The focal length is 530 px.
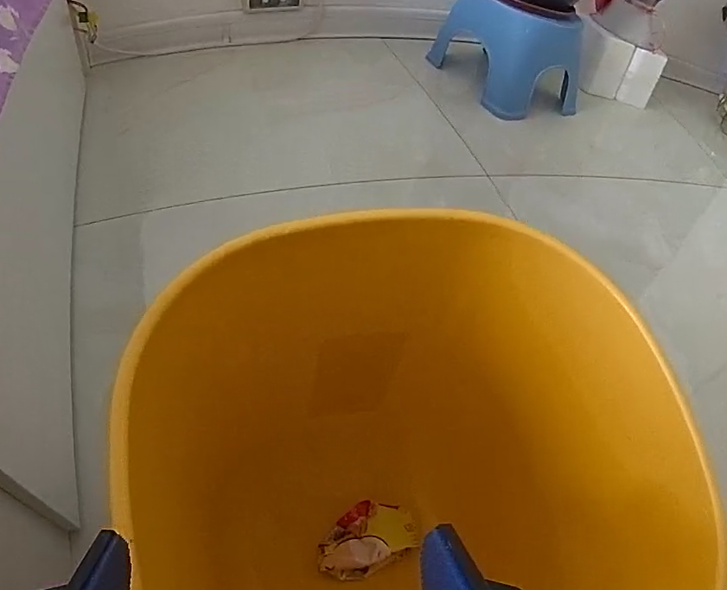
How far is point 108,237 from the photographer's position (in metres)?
0.67

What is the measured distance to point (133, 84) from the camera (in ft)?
3.05

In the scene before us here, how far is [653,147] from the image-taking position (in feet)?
3.60

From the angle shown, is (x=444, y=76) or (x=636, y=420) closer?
(x=636, y=420)

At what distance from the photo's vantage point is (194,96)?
91.0 centimetres

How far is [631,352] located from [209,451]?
7.93 inches

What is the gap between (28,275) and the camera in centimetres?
44.5

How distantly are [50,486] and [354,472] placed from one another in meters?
0.27

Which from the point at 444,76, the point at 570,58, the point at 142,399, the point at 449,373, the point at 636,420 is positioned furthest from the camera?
the point at 444,76

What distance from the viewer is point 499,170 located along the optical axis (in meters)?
0.89

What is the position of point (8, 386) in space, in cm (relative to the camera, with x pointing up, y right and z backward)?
(-6.2, -27.6, -34.3)

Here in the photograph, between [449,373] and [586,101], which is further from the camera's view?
[586,101]

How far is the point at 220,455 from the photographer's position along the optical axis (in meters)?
0.26

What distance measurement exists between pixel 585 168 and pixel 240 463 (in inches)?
35.59

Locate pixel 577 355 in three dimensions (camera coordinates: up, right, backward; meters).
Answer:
(-0.024, 0.100, -0.234)

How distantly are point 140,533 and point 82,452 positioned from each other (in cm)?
43.7

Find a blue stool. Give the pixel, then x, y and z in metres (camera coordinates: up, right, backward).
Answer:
(513, 46), at (0.483, 0.298, -0.913)

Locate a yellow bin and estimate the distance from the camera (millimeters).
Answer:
(583, 387), 234 millimeters

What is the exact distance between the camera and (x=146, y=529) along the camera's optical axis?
0.14 meters
